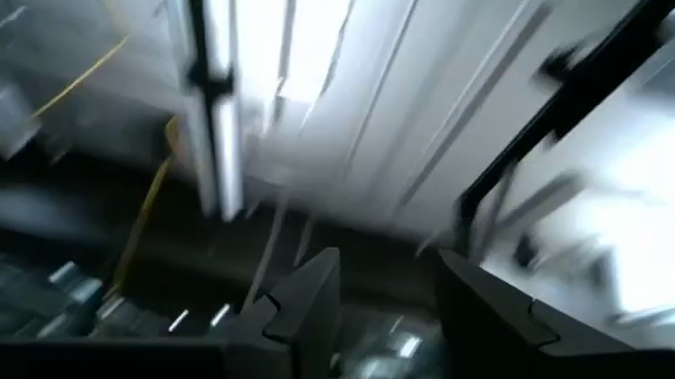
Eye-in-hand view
How much extra depth does the spot at pixel (437, 72) have over the spot at pixel (300, 294)? In meters, please. Format: JSON -> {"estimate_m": 1.30}
What's the range from the camera to the spot at pixel (361, 266)? In meters, please. Format: JSON -> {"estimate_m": 2.63}
Work out whether the spot at pixel (116, 262) or the spot at pixel (335, 1) is the more distant one. Format: JSON -> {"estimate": "spot at pixel (116, 262)"}
